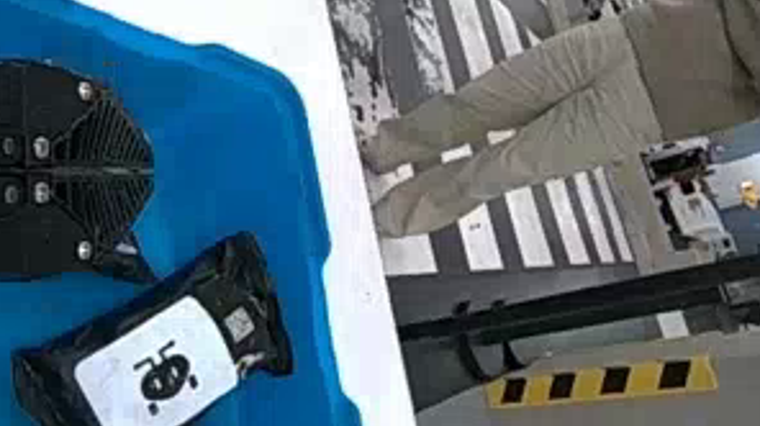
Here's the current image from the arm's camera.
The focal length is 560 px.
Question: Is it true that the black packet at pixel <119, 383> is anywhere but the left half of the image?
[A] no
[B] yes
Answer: [A]

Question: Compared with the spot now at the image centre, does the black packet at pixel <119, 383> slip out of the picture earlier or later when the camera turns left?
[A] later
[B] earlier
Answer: [A]

